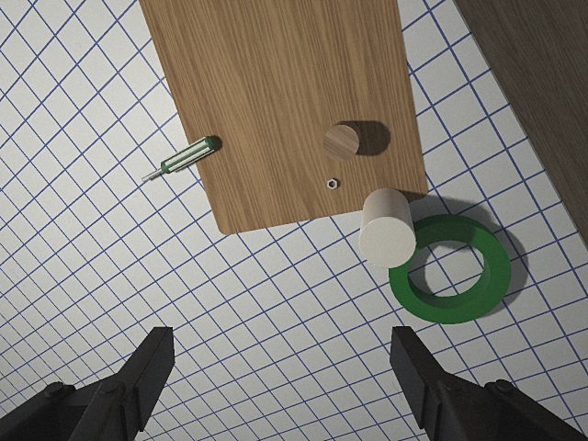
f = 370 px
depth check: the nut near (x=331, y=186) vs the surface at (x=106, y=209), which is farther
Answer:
The surface at (x=106, y=209).
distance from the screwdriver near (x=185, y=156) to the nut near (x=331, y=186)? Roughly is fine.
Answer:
156 mm.
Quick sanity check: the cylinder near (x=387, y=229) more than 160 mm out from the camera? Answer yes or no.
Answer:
Yes.
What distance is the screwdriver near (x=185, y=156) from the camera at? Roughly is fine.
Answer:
388 mm.
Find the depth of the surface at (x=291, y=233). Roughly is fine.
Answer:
411 mm.
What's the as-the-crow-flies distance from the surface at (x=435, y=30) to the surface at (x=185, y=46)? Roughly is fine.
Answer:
233 mm.
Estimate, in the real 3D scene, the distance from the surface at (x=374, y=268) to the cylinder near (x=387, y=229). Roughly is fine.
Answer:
120 mm.
